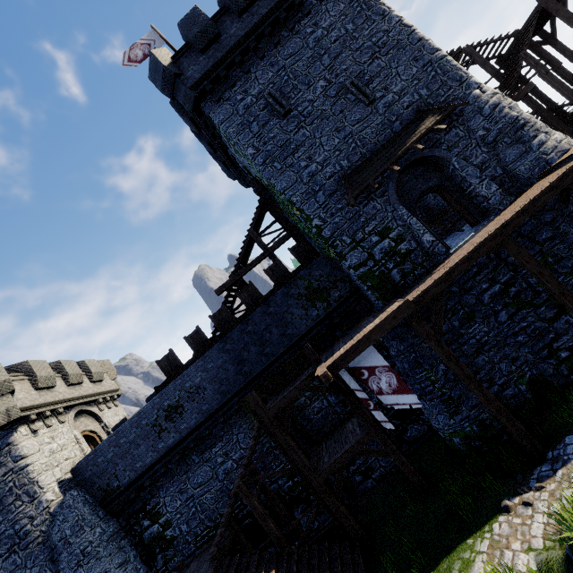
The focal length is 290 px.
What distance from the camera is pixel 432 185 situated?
1339 centimetres

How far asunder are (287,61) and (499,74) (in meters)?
12.7

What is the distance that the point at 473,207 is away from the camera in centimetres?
1305

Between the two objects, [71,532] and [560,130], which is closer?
[71,532]

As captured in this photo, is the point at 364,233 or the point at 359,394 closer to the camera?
the point at 359,394

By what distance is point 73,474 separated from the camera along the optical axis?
15047 millimetres

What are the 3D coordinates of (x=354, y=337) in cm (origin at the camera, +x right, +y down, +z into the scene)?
(266, 197, 1114)

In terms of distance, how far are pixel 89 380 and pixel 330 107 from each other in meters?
23.8

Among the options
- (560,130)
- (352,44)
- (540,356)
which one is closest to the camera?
(540,356)

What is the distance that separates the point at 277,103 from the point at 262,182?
3.84m

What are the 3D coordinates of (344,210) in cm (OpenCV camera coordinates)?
(267, -349, 1323)

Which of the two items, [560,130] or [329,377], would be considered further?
[560,130]

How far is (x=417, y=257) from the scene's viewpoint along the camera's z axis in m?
12.6

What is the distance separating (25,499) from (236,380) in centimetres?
1097

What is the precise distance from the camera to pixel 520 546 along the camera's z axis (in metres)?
6.98

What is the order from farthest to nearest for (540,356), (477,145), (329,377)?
(477,145)
(540,356)
(329,377)

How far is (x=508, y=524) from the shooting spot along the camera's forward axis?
7.59 meters

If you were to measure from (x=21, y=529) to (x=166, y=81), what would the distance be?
73.7 feet

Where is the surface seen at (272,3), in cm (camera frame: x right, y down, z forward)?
(-68, -1391, 1406)

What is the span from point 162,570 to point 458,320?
740 inches

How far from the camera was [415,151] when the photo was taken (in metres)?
12.9

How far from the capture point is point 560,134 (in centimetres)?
1185

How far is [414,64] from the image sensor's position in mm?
13219
